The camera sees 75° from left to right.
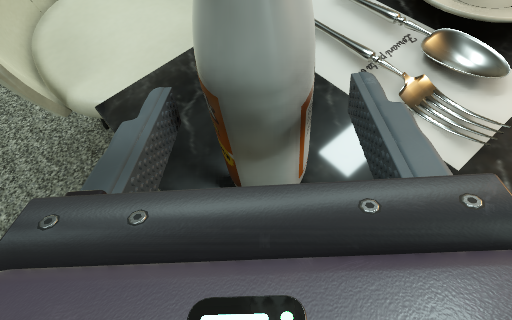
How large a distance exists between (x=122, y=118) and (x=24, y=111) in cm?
133.3

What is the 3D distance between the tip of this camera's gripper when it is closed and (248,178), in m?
0.052

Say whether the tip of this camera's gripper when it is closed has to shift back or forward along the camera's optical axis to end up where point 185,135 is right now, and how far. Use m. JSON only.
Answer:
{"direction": "forward", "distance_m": 0.096}

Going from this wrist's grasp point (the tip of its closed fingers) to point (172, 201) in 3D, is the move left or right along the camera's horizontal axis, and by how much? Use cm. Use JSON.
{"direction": "left", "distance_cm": 2.2}

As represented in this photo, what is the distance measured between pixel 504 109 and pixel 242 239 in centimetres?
25.7

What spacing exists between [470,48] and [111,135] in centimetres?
118.0

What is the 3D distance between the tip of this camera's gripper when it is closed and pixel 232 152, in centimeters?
3.3

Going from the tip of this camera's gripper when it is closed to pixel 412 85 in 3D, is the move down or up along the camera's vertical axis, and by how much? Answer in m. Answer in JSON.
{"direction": "up", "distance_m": 0.026}

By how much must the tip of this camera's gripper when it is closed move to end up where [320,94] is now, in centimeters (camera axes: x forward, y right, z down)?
(10.5, 4.8, -2.3)

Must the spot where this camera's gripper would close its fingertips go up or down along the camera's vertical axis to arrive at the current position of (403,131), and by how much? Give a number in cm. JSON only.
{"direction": "down", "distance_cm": 2.0}

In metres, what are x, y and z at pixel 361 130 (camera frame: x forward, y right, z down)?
(0.136, 0.043, -0.012)

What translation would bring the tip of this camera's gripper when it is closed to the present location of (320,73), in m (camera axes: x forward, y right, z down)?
(0.115, 0.050, -0.042)

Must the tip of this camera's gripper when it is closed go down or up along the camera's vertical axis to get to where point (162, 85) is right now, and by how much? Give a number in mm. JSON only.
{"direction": "up", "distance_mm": 34}

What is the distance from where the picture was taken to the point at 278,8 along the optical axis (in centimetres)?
11.9

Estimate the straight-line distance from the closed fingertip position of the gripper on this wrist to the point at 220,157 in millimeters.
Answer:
92

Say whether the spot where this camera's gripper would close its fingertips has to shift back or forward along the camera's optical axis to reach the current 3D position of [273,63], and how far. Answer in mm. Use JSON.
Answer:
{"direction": "back", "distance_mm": 34}

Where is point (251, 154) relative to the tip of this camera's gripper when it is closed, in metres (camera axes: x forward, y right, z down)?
(0.009, -0.005, 0.027)

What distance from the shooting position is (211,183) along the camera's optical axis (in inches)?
9.19

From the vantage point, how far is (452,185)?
2.90 inches

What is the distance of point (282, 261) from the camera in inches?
2.47
